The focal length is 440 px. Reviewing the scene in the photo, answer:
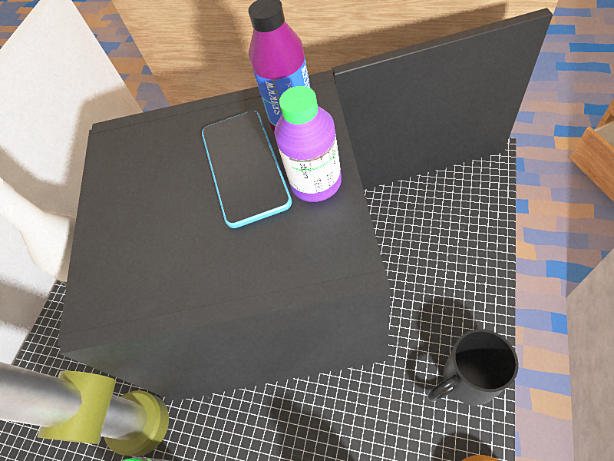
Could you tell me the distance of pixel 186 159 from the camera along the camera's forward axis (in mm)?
494

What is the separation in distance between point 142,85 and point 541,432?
1970mm

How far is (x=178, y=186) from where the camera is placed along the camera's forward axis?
47.7 cm

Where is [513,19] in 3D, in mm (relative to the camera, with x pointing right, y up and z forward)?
(246, 252, 529)

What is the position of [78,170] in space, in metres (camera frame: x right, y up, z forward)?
(-0.406, 0.106, 0.785)

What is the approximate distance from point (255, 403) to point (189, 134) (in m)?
0.362

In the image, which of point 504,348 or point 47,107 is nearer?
point 504,348

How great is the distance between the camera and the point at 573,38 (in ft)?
5.707

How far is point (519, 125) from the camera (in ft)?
5.145

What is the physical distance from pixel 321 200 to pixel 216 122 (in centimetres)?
17.2

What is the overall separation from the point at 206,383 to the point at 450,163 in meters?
0.505

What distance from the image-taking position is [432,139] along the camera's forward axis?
67.0 centimetres

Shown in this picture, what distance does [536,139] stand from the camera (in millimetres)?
1529

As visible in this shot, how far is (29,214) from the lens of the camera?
0.484 m

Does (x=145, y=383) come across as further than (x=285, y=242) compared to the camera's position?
Yes

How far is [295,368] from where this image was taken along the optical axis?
1.845 ft

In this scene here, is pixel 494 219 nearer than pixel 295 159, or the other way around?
pixel 295 159
